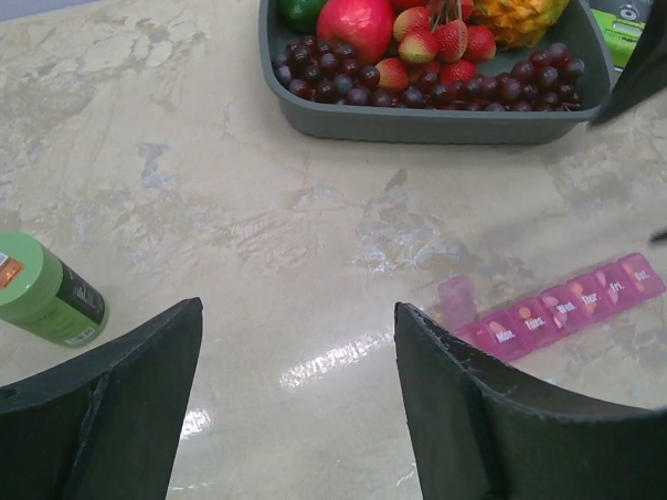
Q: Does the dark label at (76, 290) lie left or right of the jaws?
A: left
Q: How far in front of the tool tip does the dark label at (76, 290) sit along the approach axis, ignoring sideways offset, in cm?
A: 9.1 cm
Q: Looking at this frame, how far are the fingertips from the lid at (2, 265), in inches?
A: 8.3 in
